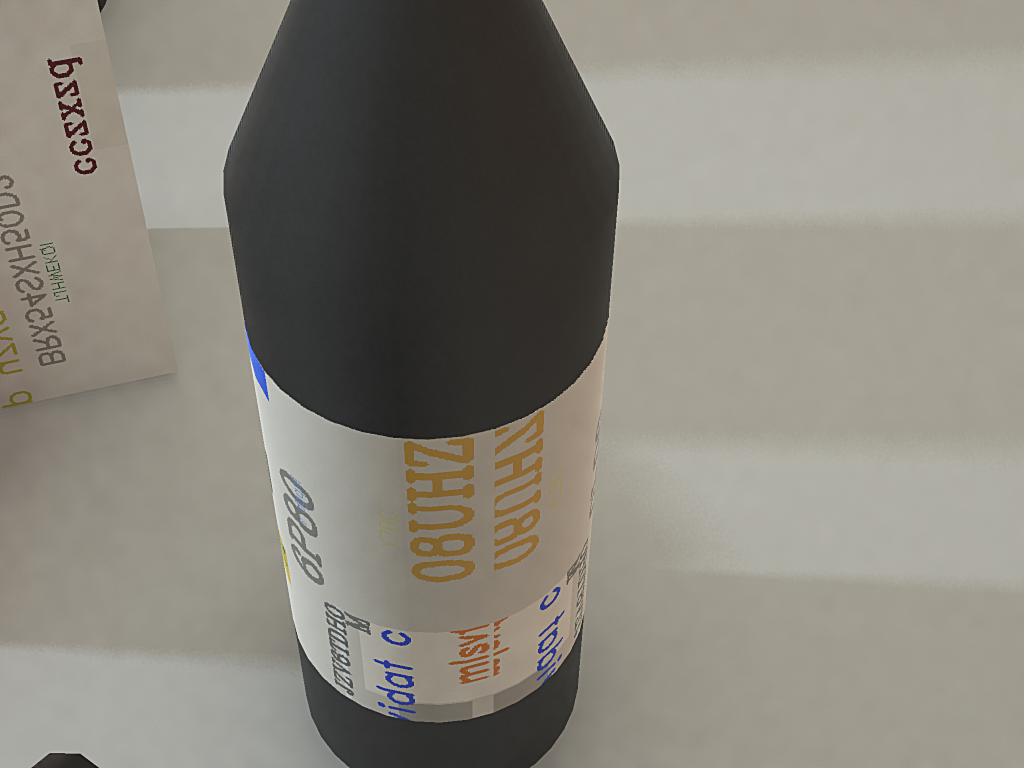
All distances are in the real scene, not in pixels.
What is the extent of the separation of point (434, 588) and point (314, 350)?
74 mm

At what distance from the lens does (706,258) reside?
1.841 ft

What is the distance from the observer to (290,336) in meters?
0.305

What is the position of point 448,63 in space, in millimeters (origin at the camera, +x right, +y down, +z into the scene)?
(-11, -53, 269)

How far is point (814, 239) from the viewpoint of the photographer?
0.568 m

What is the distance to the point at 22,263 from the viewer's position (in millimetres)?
471

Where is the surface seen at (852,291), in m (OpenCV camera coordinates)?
(0.116, -0.031, 0.552)

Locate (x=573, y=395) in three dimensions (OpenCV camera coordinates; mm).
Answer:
(12, 2, 327)

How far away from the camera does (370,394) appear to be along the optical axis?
12.06 inches

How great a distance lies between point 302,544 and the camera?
1.191 feet

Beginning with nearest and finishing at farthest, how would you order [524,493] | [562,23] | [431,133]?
[431,133], [524,493], [562,23]

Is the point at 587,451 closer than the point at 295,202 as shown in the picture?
No

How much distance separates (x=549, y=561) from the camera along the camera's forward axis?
1.198 ft

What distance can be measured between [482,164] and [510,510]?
89 millimetres

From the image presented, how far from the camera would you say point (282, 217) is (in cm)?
28.9

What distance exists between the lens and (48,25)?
41.6 cm

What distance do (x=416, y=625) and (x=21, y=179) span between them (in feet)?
0.590

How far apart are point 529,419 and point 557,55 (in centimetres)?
7.3

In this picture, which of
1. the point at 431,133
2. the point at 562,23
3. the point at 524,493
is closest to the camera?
the point at 431,133

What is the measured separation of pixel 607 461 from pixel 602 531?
0.087 feet

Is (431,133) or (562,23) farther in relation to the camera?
(562,23)

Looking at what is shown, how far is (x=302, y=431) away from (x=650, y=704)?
6.48 inches
